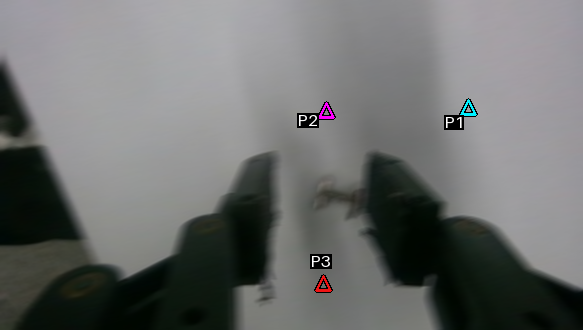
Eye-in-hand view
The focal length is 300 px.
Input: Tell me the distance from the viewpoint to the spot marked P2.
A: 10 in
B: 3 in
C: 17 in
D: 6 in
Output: D
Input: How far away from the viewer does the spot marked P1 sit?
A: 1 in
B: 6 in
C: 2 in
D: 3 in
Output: B
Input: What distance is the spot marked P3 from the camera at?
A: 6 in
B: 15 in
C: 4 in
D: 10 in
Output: A
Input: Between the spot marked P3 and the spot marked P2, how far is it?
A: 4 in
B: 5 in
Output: A
